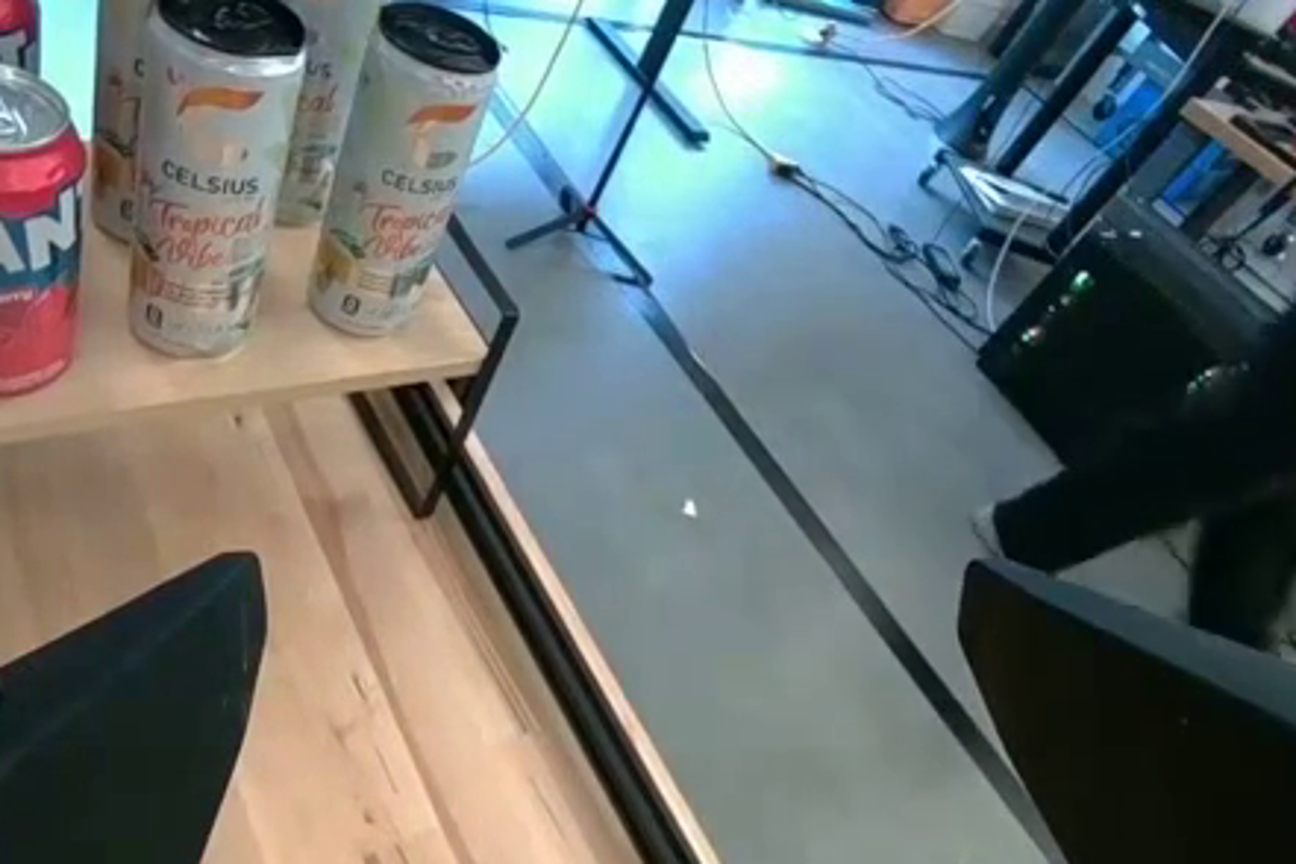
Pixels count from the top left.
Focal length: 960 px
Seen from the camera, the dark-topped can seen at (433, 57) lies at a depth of 39 centimetres.
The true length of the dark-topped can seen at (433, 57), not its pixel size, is 16 centimetres.
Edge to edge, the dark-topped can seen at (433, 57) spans 5 centimetres.
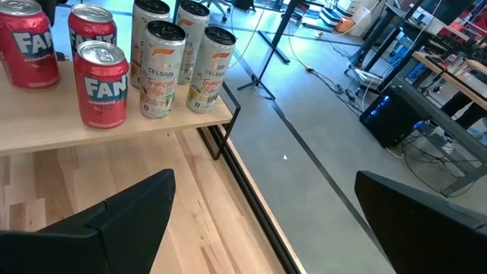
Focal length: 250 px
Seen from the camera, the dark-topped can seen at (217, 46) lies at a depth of 40 centimetres.
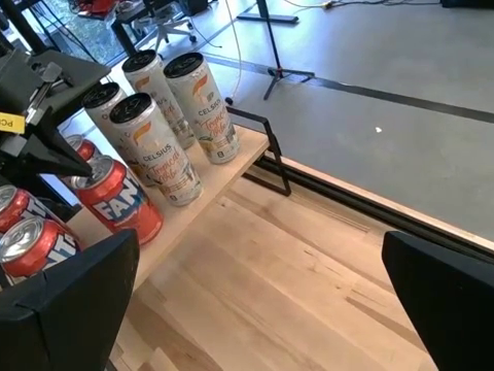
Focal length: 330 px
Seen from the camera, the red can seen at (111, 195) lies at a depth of 37 centimetres.
